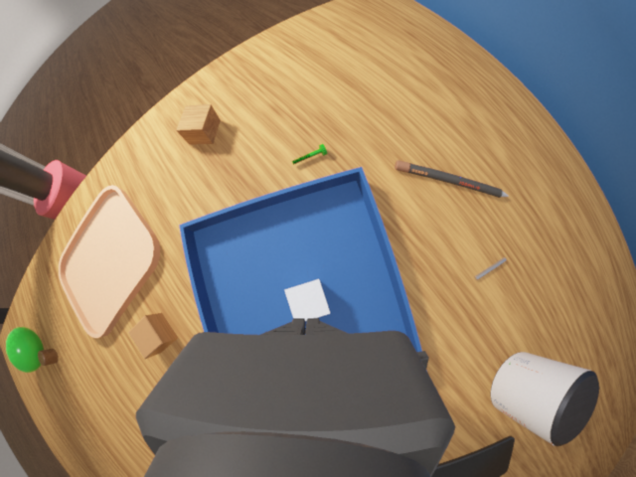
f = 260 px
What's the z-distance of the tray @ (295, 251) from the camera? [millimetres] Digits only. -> 241
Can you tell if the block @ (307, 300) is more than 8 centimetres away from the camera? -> Yes
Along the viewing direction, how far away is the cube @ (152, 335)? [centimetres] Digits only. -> 20.1
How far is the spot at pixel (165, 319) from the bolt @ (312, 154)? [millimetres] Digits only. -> 227
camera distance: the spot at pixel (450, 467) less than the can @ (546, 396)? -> No
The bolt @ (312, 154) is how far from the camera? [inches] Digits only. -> 9.9
